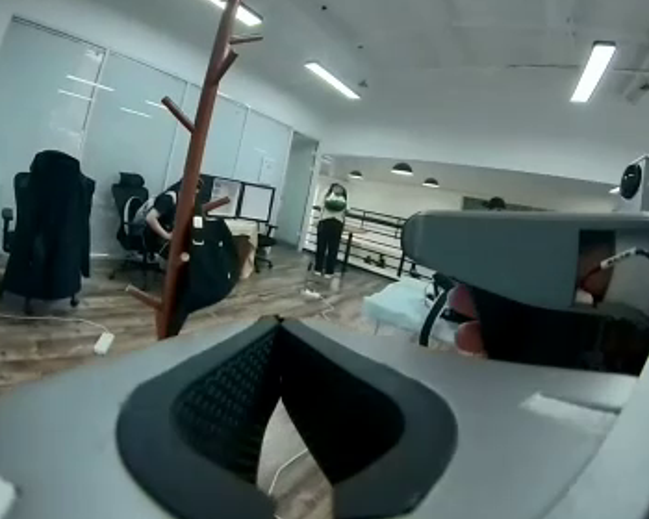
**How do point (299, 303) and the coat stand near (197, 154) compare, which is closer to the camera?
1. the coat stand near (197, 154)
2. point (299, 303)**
1. the coat stand near (197, 154)

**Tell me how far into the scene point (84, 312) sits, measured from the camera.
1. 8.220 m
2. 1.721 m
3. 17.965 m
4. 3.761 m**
2. 1.721 m

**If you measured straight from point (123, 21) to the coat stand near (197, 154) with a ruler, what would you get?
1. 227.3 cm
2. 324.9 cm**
2. 324.9 cm

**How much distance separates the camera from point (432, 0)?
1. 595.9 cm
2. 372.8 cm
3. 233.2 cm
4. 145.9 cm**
3. 233.2 cm

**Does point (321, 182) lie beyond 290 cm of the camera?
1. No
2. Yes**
2. Yes

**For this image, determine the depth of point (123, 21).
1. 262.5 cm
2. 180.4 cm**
2. 180.4 cm

